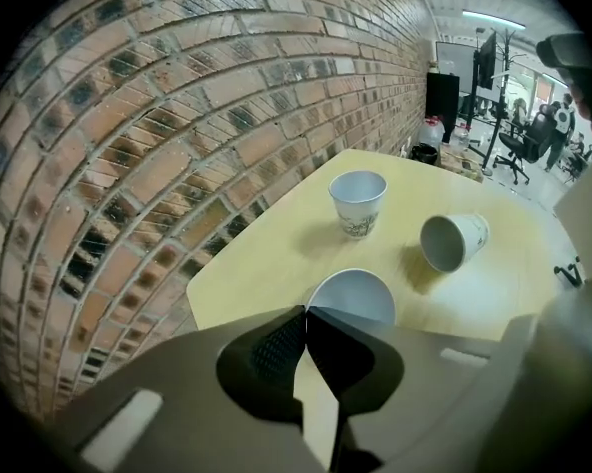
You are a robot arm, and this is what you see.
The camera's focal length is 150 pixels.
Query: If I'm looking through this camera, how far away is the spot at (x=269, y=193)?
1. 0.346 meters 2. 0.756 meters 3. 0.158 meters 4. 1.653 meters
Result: 1.
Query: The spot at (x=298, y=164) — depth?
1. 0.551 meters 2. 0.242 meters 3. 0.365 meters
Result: 3.
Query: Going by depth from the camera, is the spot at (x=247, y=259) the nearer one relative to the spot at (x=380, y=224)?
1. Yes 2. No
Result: 2.
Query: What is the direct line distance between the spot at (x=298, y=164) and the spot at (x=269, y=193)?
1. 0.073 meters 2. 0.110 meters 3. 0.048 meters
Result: 2.
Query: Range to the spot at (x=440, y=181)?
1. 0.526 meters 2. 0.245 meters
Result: 2.
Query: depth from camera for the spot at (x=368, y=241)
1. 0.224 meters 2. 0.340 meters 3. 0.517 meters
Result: 1.
